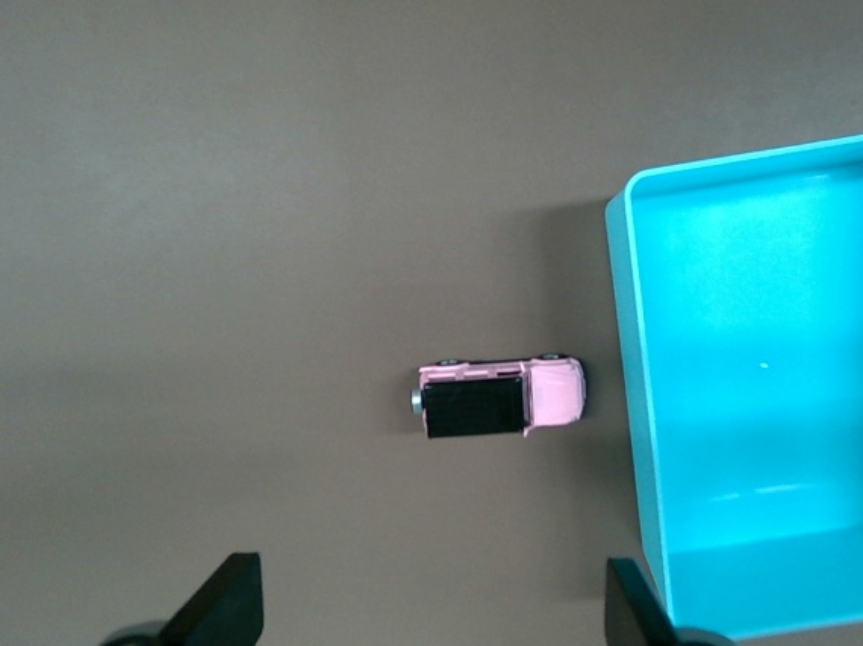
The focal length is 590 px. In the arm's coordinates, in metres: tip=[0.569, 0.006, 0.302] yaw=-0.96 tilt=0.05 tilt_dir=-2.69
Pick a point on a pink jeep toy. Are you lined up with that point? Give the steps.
Pink jeep toy: pixel (485, 397)
Where the gripper would land: (461, 378)
Error right in the picture ≈ 0.017 m
Error up in the picture ≈ -0.014 m
Picture right, in the arm's axes = (cos(yaw), sin(yaw)) = (cos(-0.96), sin(-0.96)) = (0.574, -0.819)
Picture up, in the arm's axes = (-sin(yaw), cos(yaw)) = (0.819, 0.574)
Move = error right · picture right + error up · picture up = 0.017 · (0.574, -0.819) + (-0.014) · (0.819, 0.574) = (-0.002, -0.022) m
Target = tip + move = (0.569, 0.006) + (-0.002, -0.022) = (0.567, -0.016) m
Distance to move = √((-0.002)² + (-0.022)²) = 0.022 m
Lined up (within 0.02 m)? 0.022 ≥ 0.02, so no
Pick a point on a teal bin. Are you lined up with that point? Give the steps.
Teal bin: pixel (785, 276)
Where the gripper would land: (461, 378)
Error right in the picture ≈ 0.252 m
Error up in the picture ≈ 0.068 m
Picture right, in the arm's axes = (cos(yaw), sin(yaw)) = (cos(-0.96), sin(-0.96)) = (0.574, -0.819)
Picture up, in the arm's axes = (-sin(yaw), cos(yaw)) = (0.819, 0.574)
Move = error right · picture right + error up · picture up = 0.252 · (0.574, -0.819) + 0.068 · (0.819, 0.574) = (0.200, -0.167) m
Target = tip + move = (0.569, 0.006) + (0.200, -0.167) = (0.769, -0.161) m
Distance to move = √(0.200² + (-0.167)²) = 0.261 m
Lined up (within 0.02 m)? 0.261 ≥ 0.02, so no
